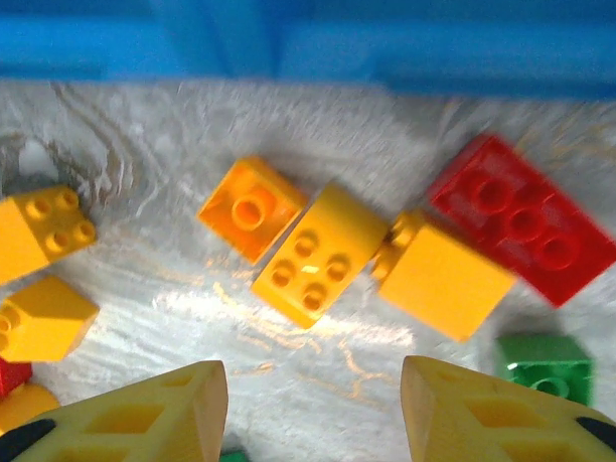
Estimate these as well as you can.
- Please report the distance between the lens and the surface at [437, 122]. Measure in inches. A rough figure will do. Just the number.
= 6
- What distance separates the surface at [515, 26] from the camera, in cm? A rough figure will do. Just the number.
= 10
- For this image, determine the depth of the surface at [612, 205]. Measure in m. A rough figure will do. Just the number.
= 0.15
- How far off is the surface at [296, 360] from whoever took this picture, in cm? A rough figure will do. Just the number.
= 20
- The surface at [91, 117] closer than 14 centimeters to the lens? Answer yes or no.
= no
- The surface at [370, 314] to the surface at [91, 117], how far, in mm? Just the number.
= 158
